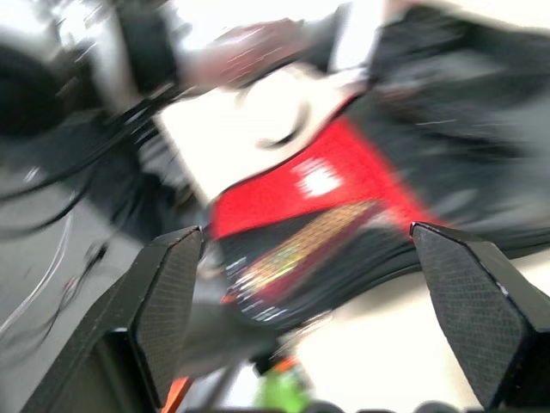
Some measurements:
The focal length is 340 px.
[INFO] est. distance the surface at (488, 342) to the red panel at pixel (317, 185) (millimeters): 179
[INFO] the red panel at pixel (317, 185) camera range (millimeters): 241
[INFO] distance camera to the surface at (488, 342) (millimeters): 68
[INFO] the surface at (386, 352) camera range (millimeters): 185
